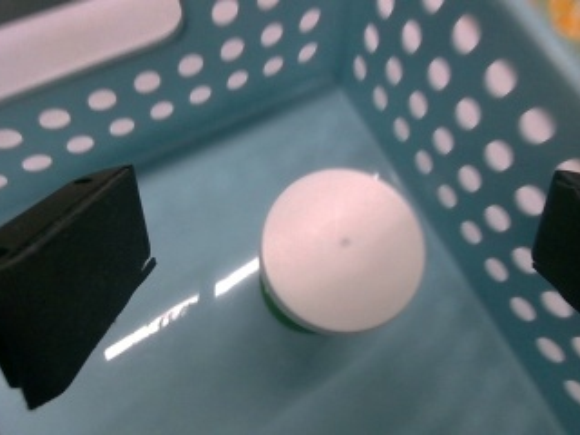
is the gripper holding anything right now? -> No, the jaws are open and nothing is between them in contact.
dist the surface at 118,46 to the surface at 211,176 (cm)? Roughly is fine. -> 6 cm
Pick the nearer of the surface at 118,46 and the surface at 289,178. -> the surface at 118,46
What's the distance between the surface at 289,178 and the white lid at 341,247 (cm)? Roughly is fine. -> 7 cm
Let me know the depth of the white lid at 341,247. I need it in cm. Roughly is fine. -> 9 cm
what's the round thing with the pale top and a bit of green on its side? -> a small container with a white lid
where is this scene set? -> Inside a blue-teal plastic basket with holes in its sides.
